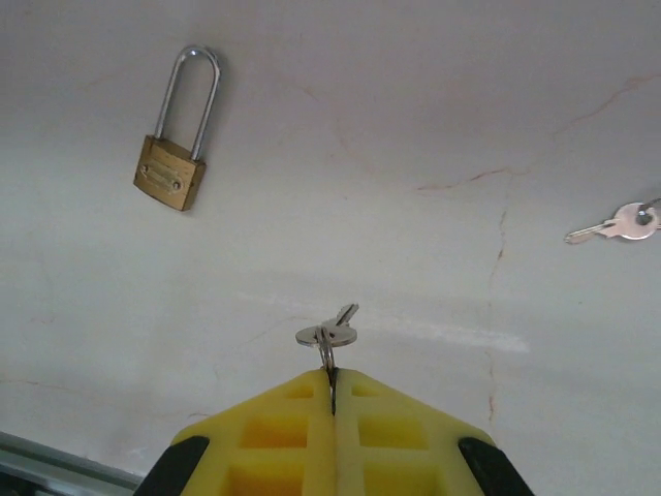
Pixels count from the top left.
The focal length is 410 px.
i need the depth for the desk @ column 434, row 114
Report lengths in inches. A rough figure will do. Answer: I'd say 6 in.
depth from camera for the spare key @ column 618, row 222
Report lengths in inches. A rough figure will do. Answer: Roughly 6 in from the viewpoint.
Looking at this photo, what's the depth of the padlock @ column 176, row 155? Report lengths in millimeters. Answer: It's roughly 187 mm from the lens.
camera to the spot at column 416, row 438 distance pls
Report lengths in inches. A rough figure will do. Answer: Depth: 3 in.
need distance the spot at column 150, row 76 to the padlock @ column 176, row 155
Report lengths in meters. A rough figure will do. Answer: Roughly 0.04 m in a straight line.
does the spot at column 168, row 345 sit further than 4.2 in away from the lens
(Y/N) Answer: Y
